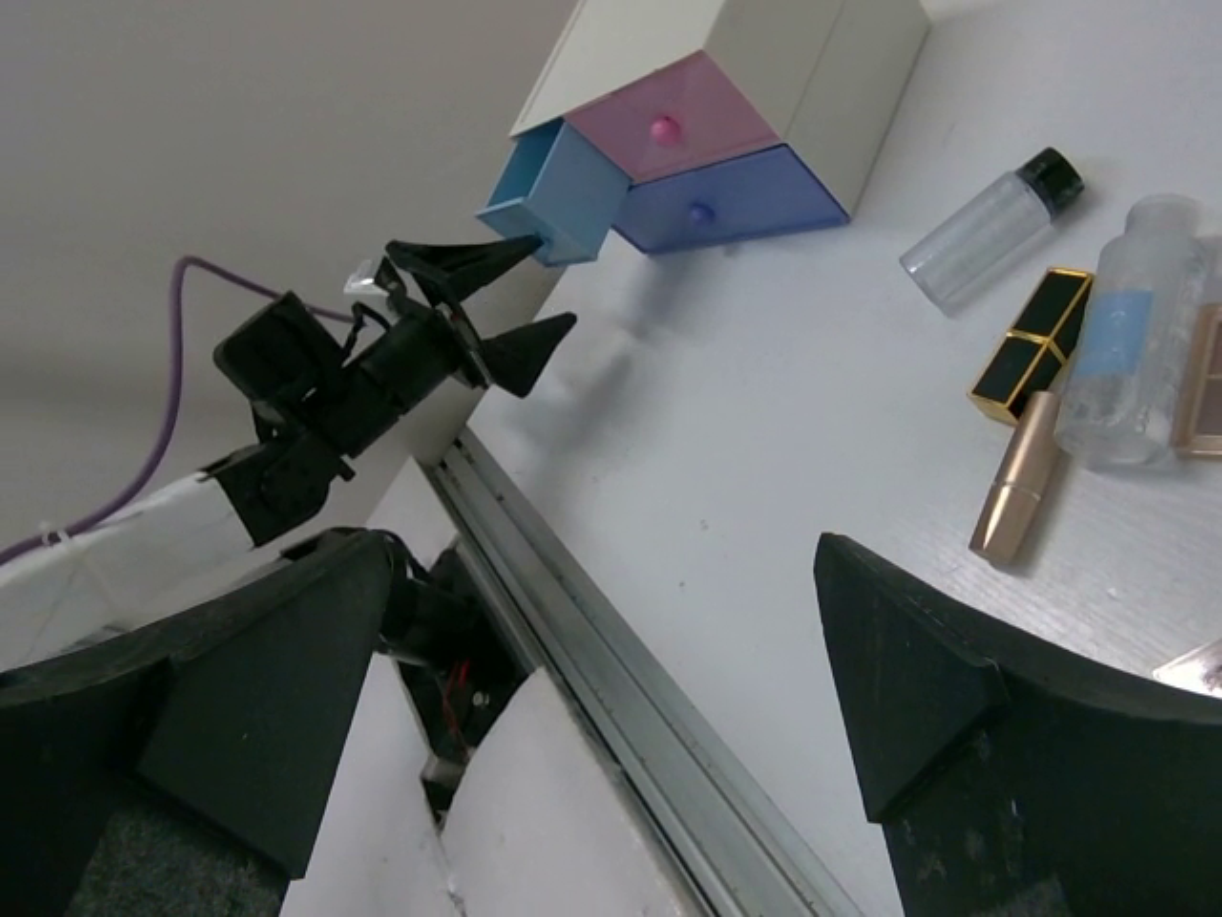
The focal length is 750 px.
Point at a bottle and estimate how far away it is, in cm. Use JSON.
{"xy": [1117, 405], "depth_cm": 29.7}
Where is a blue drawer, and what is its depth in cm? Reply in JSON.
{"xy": [558, 191], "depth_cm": 53.8}
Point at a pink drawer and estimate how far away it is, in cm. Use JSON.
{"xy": [680, 119], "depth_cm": 48.2}
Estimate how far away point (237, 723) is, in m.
0.10
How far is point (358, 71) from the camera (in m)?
0.70
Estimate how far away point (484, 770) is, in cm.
52.4
